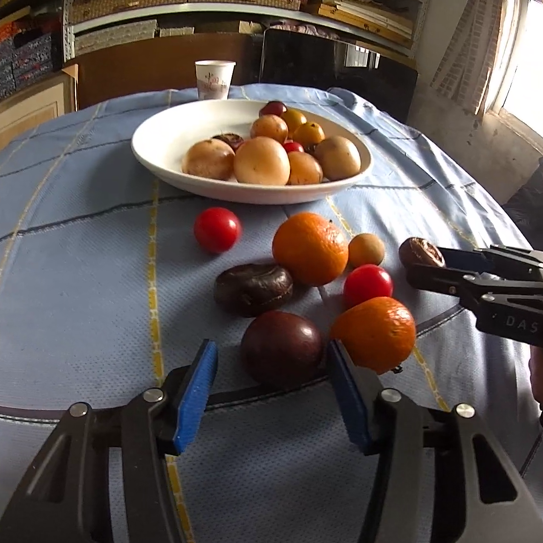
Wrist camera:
**Compared with the red tomato at (x=217, y=227), does the paper cup at (x=215, y=73) need the focus ring turned more toward infinity?**
yes

**A hand reaching in from which edge of the photo is less likely to knock the white oval ceramic dish at (x=160, y=141), right or left?**
right

**Judging sizes from this photo as if everything were the same distance away, would you overestimate or underestimate the size of the paper cup at (x=215, y=73) relative to the red tomato at (x=217, y=227)?**
underestimate

